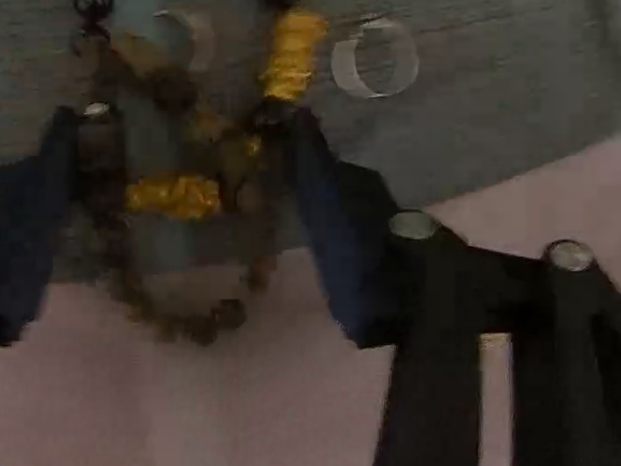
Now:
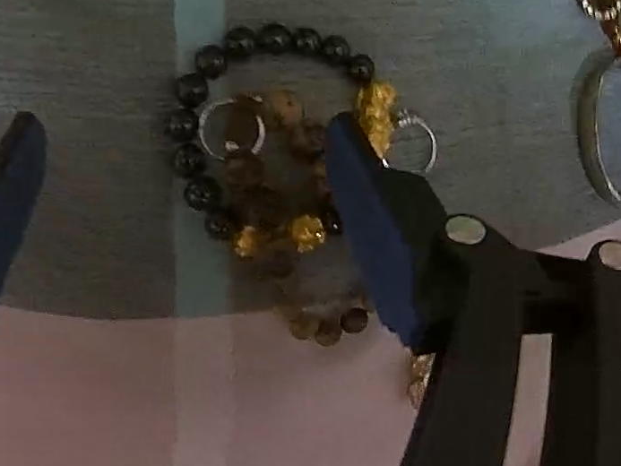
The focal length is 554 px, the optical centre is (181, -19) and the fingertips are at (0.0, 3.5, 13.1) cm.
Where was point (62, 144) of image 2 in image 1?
out of view
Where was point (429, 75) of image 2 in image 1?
out of view
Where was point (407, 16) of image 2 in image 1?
out of view
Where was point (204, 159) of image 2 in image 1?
[136, 92]
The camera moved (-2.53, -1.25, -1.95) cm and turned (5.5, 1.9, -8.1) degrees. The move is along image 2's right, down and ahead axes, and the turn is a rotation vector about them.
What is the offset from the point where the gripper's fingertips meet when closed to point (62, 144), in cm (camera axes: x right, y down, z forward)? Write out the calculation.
Same point in image 1: out of view, so can't triangulate
Depth by eye ≈ 14.4 cm
Right of the camera ≈ -3.2 cm
Down from the camera ≈ 4.4 cm
From the fingertips = (right, down, depth) - fingertips = (-3.2, 4.4, 14.4) - (0.0, 3.5, 13.1) = (-3.2, 0.9, 1.3) cm
Would the fingertips close on that exact spot? maybe
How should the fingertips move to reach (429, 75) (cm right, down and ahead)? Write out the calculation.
Same point in image 1: out of view, so can't triangulate
Depth by eye ≈ 16.5 cm
Right of the camera ≈ 8.1 cm
Down from the camera ≈ 3.1 cm
From the fingertips = (right, down, depth) - fingertips = (8.1, 3.1, 16.5) - (0.0, 3.5, 13.1) = (8.1, -0.4, 3.4) cm
Would the fingertips close on that exact spot? no
